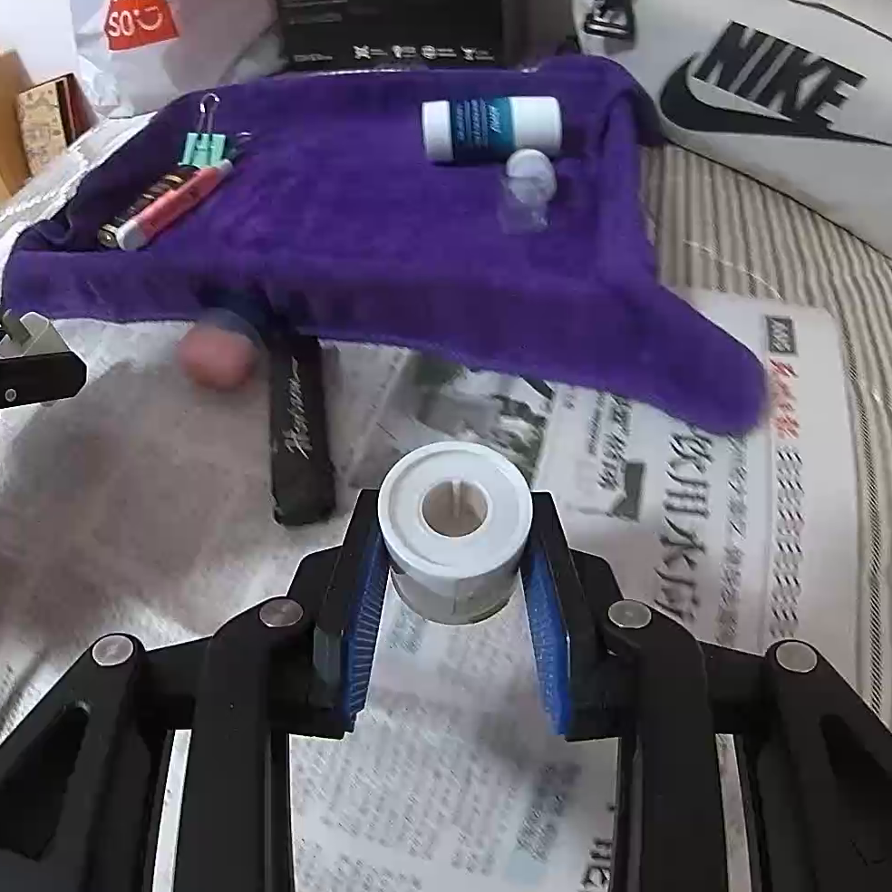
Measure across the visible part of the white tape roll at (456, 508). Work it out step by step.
Actual span ≈ 2.6 cm
Edges: (382, 533), (528, 533)
Span in pixels = 528 - 382 = 146 px
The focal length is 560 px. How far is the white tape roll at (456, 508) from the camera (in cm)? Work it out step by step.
Depth = focal length * actual span / span in pixels = 560 * 2.6 / 146 = 10.0 cm
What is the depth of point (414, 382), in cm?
21.3
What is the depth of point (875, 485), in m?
0.161
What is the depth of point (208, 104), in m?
0.326
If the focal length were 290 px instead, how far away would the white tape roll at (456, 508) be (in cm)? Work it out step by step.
Depth = focal length * actual span / span in pixels = 290 * 2.6 / 146 = 5.2 cm
